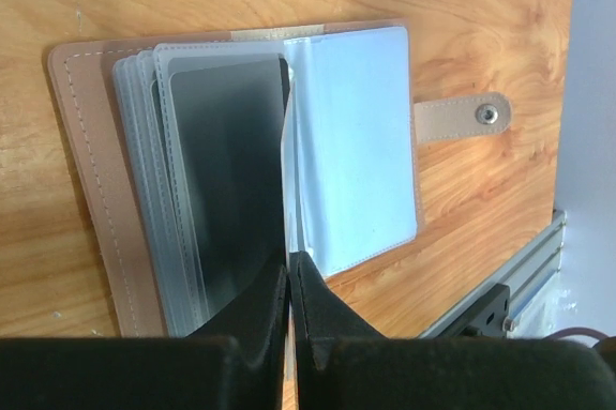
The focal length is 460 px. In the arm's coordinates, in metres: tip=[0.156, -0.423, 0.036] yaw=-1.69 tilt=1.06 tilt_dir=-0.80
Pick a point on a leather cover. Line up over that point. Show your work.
Leather cover: pixel (80, 60)
Where the gripper would land: (236, 247)
Gap right in the picture: about -0.054 m
Gap up in the picture: about 0.058 m
Picture right, in the arm's axes = (cos(yaw), sin(yaw)) = (cos(-1.69), sin(-1.69)) = (-0.119, -0.993)
Picture up, in the arm's axes = (-sin(yaw), cos(yaw)) = (0.993, -0.119)
Move = gap right * picture right + gap up * picture up = -0.054 * (-0.119, -0.993) + 0.058 * (0.993, -0.119) = (0.064, 0.047) m
New position = tip + move = (0.156, -0.423) + (0.064, 0.047) = (0.220, -0.376) m
Length of the move = sqrt(0.064^2 + 0.047^2) = 0.079 m
Lined up already (within 0.02 m)? 0.079 >= 0.02, so no
